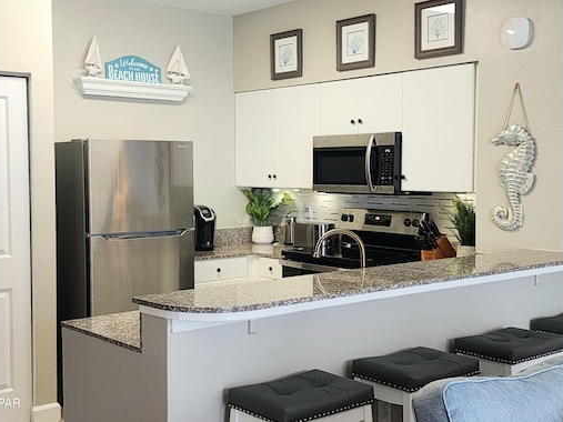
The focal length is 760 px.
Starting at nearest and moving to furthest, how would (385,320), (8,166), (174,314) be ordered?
(174,314)
(385,320)
(8,166)

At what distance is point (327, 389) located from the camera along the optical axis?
272 cm

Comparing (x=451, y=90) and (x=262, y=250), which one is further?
(x=262, y=250)

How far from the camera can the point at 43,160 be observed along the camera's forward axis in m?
4.35

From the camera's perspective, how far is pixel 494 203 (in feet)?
13.8

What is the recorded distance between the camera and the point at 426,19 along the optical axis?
4.56m

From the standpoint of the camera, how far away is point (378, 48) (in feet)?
16.1

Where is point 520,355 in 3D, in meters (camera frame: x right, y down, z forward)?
(1.02, 0.62, 3.22)

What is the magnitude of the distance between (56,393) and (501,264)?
2.66 metres

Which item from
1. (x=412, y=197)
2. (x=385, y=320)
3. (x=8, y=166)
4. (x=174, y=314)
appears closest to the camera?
(x=174, y=314)

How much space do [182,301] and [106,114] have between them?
3.12 meters

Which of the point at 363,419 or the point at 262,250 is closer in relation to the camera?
the point at 363,419

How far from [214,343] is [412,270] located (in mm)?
1046

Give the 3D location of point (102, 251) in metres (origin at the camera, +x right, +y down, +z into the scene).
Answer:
(-1.08, 0.24, 4.63)

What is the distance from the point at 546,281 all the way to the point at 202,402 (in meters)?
2.09

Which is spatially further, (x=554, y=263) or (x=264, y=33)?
(x=264, y=33)

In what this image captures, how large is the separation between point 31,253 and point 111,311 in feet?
2.04

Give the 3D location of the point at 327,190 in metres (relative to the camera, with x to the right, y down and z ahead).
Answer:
(0.32, -0.14, 5.30)

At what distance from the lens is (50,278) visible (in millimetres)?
4419

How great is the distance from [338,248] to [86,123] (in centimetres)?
196

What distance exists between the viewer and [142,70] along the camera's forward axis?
5.60 meters

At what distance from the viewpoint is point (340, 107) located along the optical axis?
519 centimetres

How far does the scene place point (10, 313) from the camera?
4315 mm
